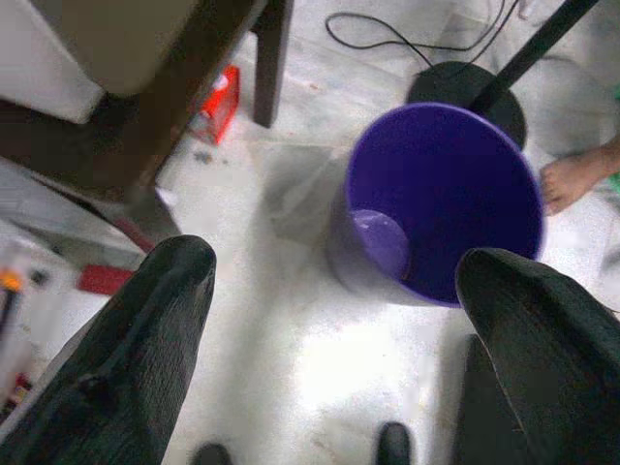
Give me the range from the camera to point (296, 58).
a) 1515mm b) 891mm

b

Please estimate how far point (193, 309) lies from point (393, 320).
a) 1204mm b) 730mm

b

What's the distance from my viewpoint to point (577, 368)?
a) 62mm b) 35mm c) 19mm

a

